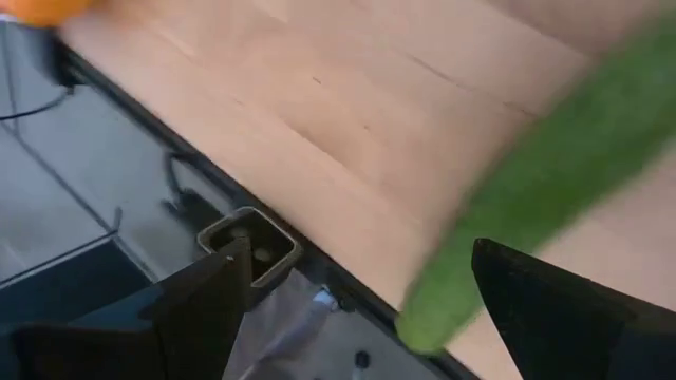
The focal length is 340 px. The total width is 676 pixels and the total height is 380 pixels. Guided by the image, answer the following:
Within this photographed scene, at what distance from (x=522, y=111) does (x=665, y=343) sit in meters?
0.100

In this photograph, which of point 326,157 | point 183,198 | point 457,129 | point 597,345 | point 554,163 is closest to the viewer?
point 597,345

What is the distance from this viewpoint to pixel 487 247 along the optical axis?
0.099 m

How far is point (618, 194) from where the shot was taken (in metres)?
0.125

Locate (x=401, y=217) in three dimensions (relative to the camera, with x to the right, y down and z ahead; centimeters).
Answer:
(3.4, 1.4, 17.4)

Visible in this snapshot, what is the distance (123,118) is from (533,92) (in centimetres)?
28.1

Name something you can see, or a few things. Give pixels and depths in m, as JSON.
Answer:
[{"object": "cucumber", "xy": [549, 181], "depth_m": 0.123}]

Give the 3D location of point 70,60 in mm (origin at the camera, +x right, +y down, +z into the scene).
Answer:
(-221, -109, 283)

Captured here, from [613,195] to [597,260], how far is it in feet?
0.093

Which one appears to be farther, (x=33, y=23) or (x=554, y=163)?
(x=33, y=23)

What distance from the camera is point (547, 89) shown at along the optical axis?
0.411ft

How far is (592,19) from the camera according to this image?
0.371ft

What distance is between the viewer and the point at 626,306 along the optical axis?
0.063m

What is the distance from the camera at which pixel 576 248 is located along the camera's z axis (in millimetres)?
138

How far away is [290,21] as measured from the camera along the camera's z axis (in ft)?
0.554

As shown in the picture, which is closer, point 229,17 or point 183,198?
point 229,17

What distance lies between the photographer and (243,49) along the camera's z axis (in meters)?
0.189

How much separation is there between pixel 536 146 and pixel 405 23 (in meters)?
0.072
